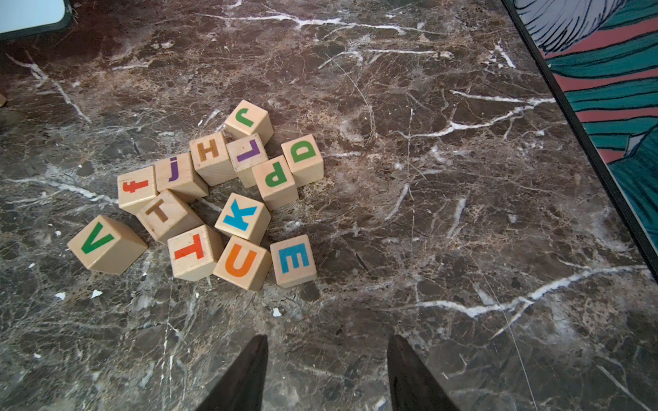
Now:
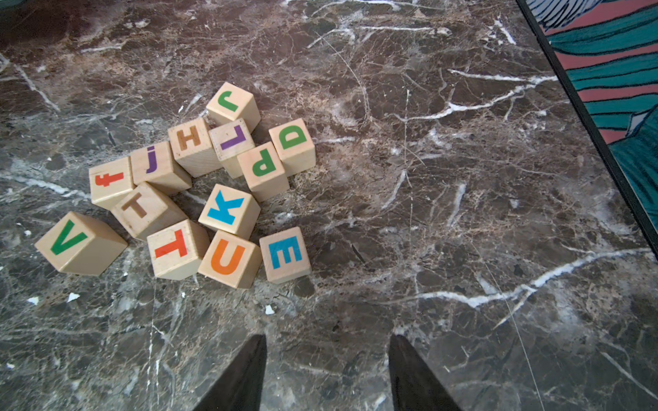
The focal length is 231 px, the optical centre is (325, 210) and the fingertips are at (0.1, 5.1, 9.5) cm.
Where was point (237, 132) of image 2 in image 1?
[252, 145]
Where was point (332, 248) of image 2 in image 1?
[337, 256]
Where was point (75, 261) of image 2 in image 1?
[101, 260]
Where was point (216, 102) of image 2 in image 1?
[234, 118]
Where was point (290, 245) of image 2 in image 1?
[298, 251]
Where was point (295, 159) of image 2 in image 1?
[305, 171]
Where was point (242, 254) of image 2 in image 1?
[254, 259]
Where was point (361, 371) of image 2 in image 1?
[362, 374]
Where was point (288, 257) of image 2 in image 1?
[296, 263]
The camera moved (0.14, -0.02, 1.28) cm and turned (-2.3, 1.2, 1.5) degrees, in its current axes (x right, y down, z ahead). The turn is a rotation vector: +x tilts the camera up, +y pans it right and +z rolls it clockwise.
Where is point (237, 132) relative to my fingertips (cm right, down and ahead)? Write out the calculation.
In image 1: (252, 145)
Lens distortion: small
With the camera's turn undone = (252, 145) rotated by (2.3, -1.2, -1.5) degrees = (244, 136)
Parallax in x = 244 - 237 = 7 px, too small to triangulate
Depth by eye ≈ 18.7 cm
Right of the camera ≈ -7.2 cm
Down from the camera ≈ -6.0 cm
Offset = (right, down, depth) - fingertips = (-7.2, -6.0, 18.7) - (0.1, 5.1, 9.5) = (-7.3, -11.1, 9.2) cm
Is that point where the fingertips would close? no
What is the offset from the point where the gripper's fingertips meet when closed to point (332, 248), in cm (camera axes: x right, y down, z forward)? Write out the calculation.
In image 1: (337, 256)
Lens distortion: small
With the camera's turn undone = (337, 256) rotated by (2.3, -1.2, -1.5) degrees = (333, 246)
Parallax in y = 246 - 248 = -2 px, too small to triangulate
Depth by eye ≈ 19.0 cm
Right of the camera ≈ 0.5 cm
Down from the camera ≈ 2.9 cm
Offset = (right, down, depth) - fingertips = (0.5, 2.9, 19.0) - (0.1, 5.1, 9.5) = (0.4, -2.2, 9.5) cm
Is that point where the fingertips would close? no
